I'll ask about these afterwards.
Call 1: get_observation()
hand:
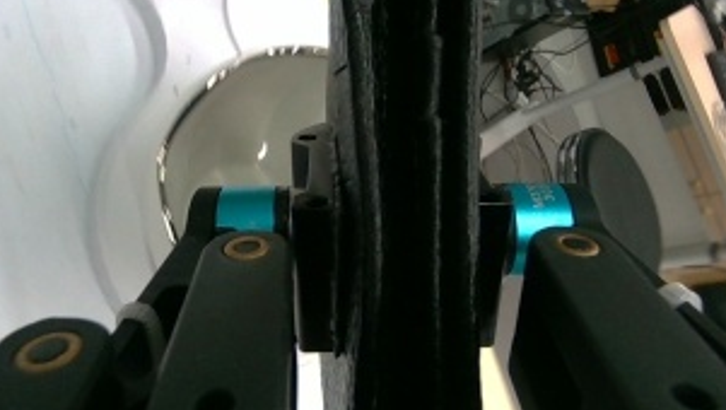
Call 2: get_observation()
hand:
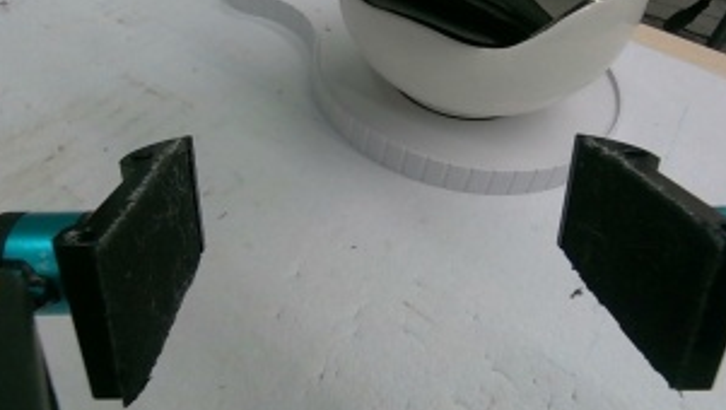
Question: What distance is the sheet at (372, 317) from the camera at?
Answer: About 19.3 centimeters.

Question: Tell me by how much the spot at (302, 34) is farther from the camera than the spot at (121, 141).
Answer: The spot at (302, 34) sits 7.0 centimeters further back.

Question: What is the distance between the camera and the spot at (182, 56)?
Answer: Somewhere near 28.8 centimeters.

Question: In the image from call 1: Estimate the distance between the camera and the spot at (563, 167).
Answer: Approximately 91.0 centimeters.

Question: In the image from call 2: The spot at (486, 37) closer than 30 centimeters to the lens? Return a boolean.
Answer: True

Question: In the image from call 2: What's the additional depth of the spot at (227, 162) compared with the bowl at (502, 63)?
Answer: Roughly 3.8 centimeters farther from the camera.

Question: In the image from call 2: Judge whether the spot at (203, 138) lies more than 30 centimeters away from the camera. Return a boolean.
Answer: False

